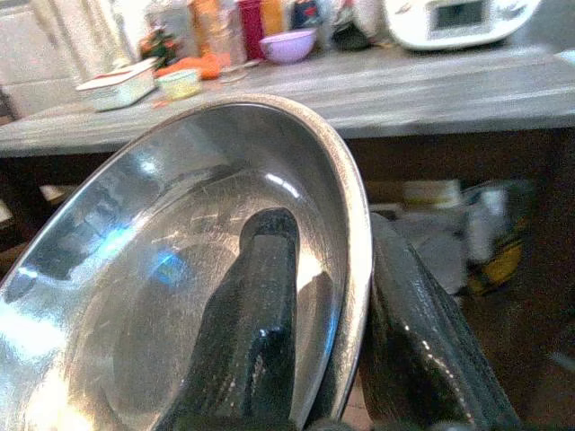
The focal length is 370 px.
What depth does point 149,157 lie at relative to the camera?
0.556ft

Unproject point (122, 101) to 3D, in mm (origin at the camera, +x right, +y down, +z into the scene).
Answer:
(-353, -232, 781)

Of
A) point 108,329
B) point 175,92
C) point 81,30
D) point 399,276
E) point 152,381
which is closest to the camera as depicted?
point 399,276

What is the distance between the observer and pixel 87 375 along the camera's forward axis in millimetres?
149

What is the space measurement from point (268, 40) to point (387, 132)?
23.97 inches

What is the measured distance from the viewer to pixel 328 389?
62mm

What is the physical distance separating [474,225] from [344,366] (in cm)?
98.5

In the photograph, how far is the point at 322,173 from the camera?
0.111 m

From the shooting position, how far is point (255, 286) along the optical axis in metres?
0.067

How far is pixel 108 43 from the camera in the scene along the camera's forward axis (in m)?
1.194

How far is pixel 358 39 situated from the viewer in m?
0.913

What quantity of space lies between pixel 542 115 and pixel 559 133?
0.104 ft

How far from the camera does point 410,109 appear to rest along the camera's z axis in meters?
0.466

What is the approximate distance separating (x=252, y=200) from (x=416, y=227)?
872mm

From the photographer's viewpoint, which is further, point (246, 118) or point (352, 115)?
point (352, 115)

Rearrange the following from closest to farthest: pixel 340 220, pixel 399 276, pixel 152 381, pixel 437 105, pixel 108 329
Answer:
1. pixel 399 276
2. pixel 340 220
3. pixel 152 381
4. pixel 108 329
5. pixel 437 105

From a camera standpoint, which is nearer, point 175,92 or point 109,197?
point 109,197

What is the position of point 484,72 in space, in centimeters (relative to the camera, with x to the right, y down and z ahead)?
(30.9, -21.5, 56.7)

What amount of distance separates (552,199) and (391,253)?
1.618ft

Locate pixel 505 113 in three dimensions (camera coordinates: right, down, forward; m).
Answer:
(0.244, -0.107, 0.404)

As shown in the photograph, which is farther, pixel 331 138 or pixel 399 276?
pixel 331 138

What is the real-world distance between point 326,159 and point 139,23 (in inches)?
52.02

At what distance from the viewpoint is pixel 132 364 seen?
0.475 ft
